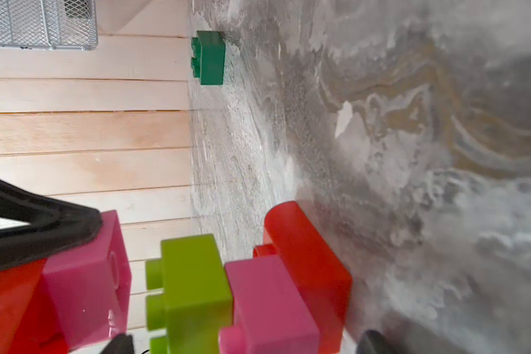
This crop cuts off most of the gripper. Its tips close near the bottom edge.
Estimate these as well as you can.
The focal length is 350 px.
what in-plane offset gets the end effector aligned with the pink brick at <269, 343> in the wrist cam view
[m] right by 0.005 metres and up by 0.011 metres
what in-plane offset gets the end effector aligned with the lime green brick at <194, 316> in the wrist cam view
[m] left by 0.016 metres and up by 0.009 metres
